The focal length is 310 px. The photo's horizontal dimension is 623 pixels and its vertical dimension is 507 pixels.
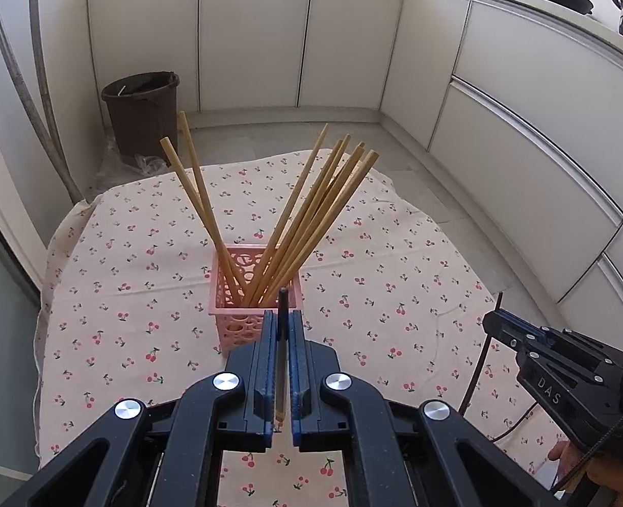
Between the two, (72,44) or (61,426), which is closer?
(61,426)

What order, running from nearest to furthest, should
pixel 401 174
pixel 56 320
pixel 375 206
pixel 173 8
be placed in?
1. pixel 56 320
2. pixel 375 206
3. pixel 173 8
4. pixel 401 174

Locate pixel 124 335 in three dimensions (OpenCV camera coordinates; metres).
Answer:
(-0.212, 0.097, 0.306)

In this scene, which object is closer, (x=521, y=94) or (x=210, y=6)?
(x=521, y=94)

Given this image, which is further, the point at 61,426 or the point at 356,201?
the point at 356,201

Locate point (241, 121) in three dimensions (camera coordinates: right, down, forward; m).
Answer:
(-0.282, -0.544, 1.192)

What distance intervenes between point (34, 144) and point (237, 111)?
0.830 m

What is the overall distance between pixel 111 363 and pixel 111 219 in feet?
0.820

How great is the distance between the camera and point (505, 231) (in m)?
0.844

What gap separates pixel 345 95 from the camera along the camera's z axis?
1246 mm

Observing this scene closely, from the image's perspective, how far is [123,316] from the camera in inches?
12.66

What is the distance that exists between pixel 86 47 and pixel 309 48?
835 mm

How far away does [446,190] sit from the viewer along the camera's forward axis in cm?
110.7

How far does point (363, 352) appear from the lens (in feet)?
1.134

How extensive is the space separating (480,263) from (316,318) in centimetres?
71.7

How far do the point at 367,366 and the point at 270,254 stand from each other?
6.57 inches

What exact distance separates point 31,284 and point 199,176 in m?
0.309

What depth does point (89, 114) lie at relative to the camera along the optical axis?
2.614 ft

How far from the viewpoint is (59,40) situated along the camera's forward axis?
1.588 ft

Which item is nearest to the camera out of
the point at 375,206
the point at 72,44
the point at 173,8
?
the point at 375,206

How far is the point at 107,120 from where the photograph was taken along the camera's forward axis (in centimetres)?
93.9

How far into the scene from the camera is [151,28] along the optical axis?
766 millimetres

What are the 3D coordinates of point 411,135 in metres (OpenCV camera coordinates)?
(0.419, -0.479, 1.184)
